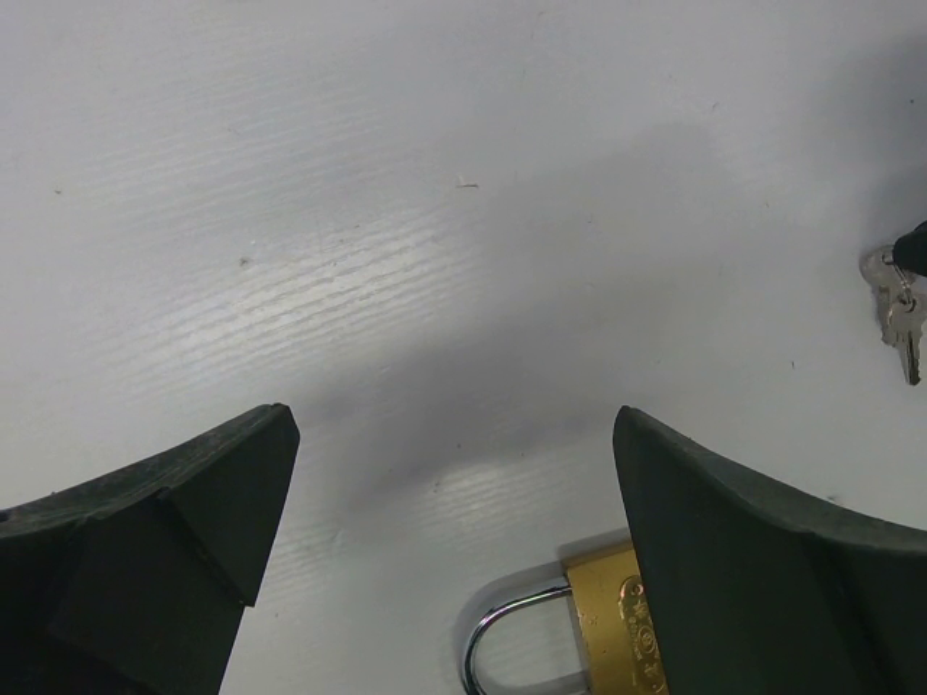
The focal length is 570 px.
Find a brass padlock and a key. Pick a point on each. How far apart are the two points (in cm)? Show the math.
Brass padlock: at (603, 582), depth ≈ 22.1 cm
Key: at (900, 322), depth ≈ 24.6 cm
Gap across the image ≈ 17.1 cm
Depth gap = 24.6 − 22.1 = 2.5 cm
Distance = √(gap across the image² + depth gap²) = √(17.1² + 2.5²) = 17.3 cm
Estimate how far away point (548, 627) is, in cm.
23.3
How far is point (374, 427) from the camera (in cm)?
22.3
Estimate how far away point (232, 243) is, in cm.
21.4
